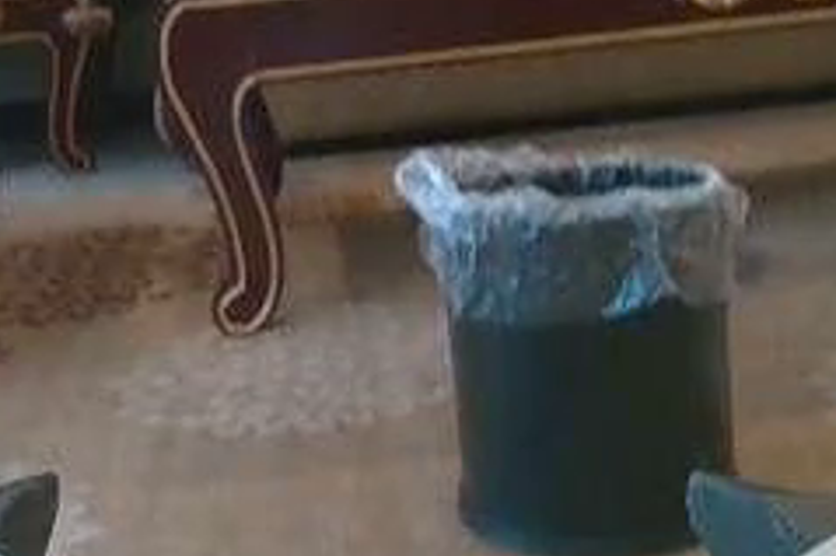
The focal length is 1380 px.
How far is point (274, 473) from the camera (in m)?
1.262
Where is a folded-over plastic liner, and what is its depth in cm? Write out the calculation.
Location: (529, 236)
Endpoints: (424, 236), (736, 236)
Size in pixels = 736 - 424 = 312 px
Actual size ~ 22.9 cm
Depth = focal length * actual size / size in pixels = 1380 * 22.9 / 312 = 101.3 cm
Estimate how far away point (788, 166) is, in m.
2.343
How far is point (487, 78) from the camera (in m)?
2.805
